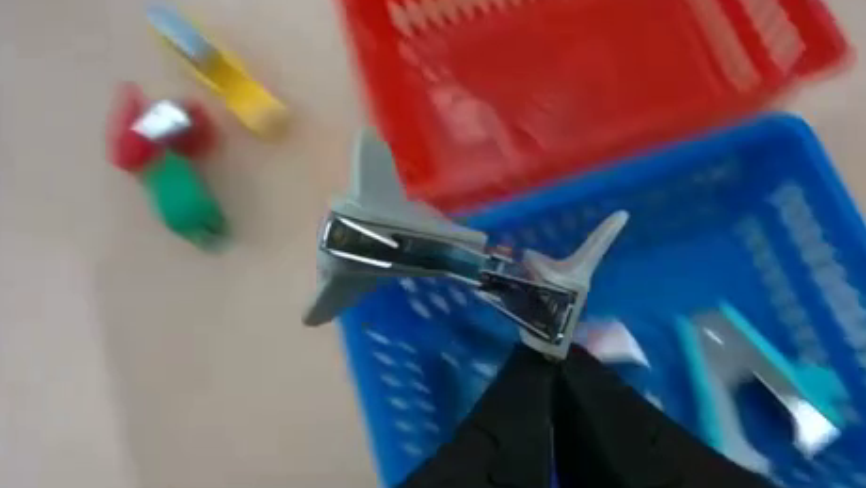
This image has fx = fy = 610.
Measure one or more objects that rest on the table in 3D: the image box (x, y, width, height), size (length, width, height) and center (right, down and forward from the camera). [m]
- green clip: [143, 151, 85, 100], [0.037, 0.020, 0.018], [-0.097, -0.017, 0.253] m

